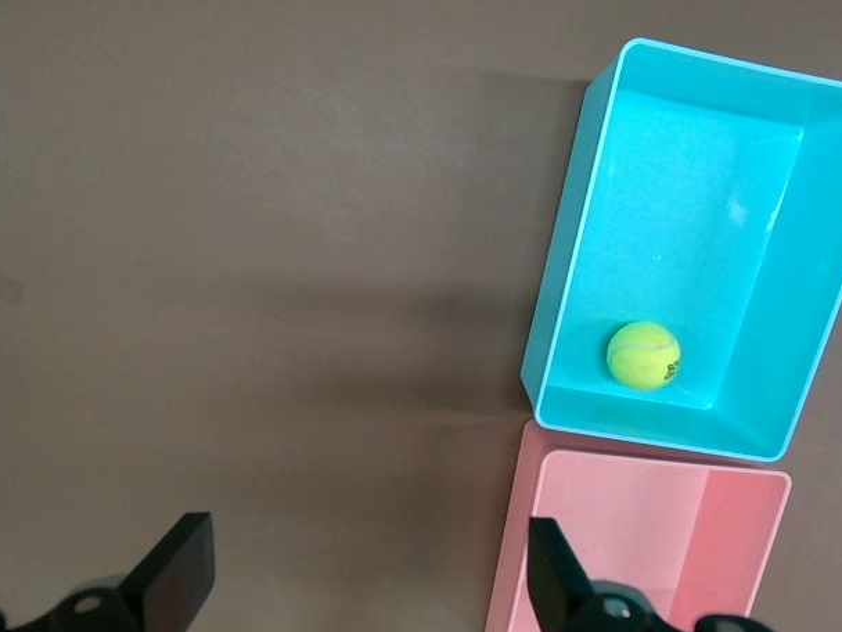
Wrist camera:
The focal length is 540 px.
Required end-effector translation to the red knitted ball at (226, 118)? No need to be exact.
not found
